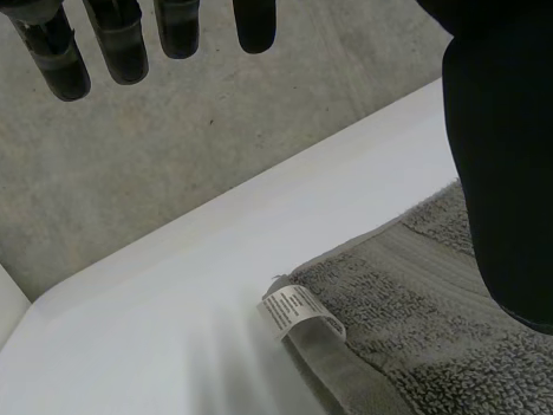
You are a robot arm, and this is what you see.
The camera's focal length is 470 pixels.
quick q: point x=92, y=91 under 30 centimeters from the cam? Answer: No
What is the Euclidean distance between point x=313, y=33 and point x=38, y=369? A rough figure will do. Answer: 54 centimeters
Depth-wise, which is further back, point x=209, y=330 or point x=313, y=33? Answer: Point x=313, y=33
Point x=209, y=330 and point x=115, y=202: distance? A rough figure will do. Answer: 37 centimeters
Order point x=115, y=202 and point x=38, y=369 by distance to the camera: which is closest? Answer: Point x=38, y=369
